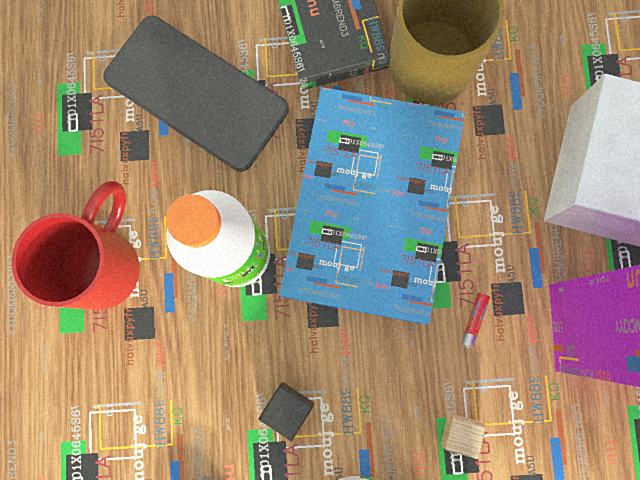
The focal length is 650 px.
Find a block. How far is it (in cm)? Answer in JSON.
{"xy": [463, 435], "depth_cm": 49.2}
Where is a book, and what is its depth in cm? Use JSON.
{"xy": [373, 206], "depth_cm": 52.0}
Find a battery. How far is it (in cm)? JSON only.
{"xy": [475, 320], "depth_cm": 51.8}
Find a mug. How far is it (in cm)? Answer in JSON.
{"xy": [73, 257], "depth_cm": 54.1}
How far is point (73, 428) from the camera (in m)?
0.526
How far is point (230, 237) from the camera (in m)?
0.406
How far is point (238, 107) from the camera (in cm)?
55.0
